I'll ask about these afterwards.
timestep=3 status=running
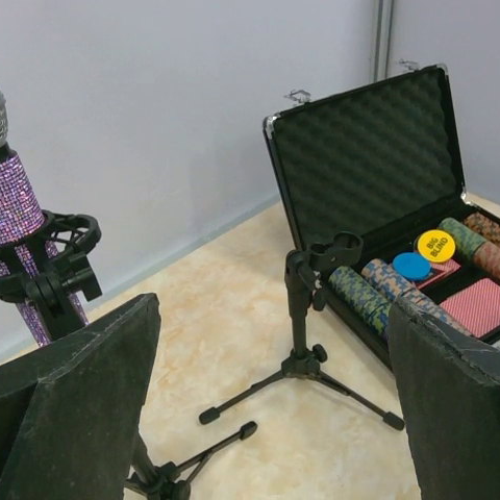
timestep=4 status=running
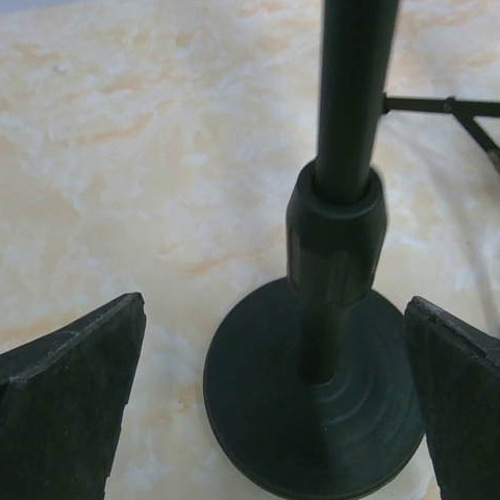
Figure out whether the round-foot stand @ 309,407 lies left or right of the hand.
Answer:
right
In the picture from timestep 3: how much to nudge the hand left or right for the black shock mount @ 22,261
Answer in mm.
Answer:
left by 153 millimetres
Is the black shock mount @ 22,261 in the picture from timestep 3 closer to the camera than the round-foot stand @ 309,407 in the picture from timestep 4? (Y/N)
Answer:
N
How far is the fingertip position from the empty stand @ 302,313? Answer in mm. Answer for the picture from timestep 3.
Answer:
roughly 292 millimetres
